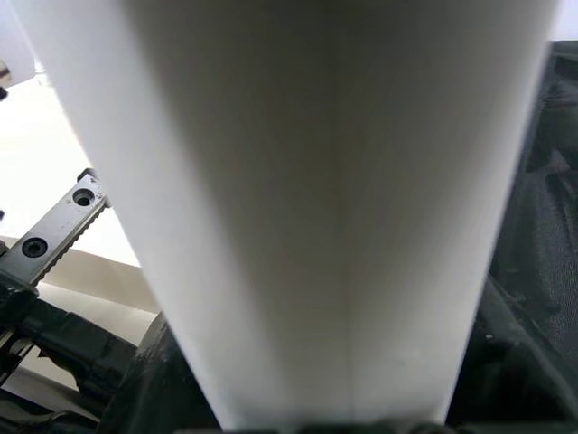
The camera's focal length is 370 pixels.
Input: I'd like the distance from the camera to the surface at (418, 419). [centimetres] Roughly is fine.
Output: approx. 7 centimetres
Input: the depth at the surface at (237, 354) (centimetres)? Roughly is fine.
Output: approx. 6 centimetres
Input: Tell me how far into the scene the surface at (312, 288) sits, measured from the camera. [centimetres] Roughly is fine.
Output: approx. 6 centimetres
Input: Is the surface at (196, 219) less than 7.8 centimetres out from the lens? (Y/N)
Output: Y
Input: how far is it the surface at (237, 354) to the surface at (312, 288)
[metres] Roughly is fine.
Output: approx. 0.02 metres
